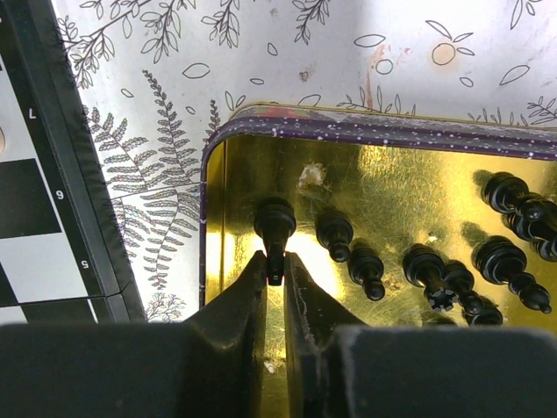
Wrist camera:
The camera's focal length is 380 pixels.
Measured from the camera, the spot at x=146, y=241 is 18 cm away.
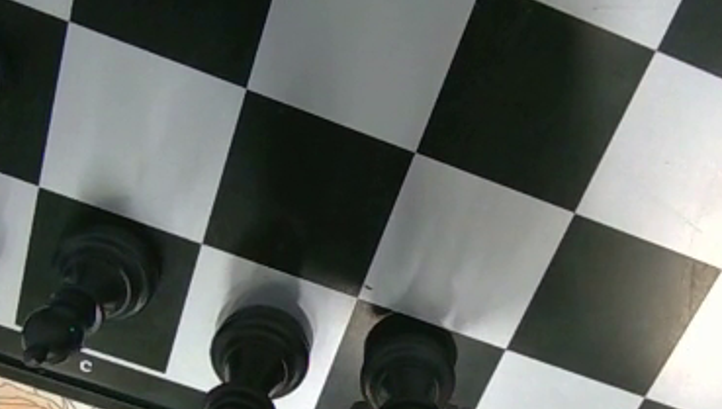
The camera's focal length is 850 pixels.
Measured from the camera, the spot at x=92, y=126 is 16 cm away.
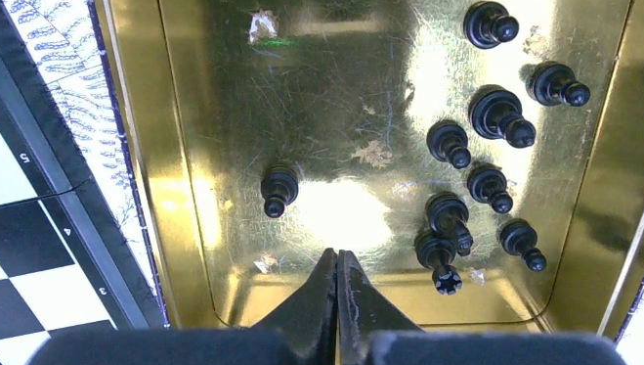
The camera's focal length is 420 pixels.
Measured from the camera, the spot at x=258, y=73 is 16 cm away.
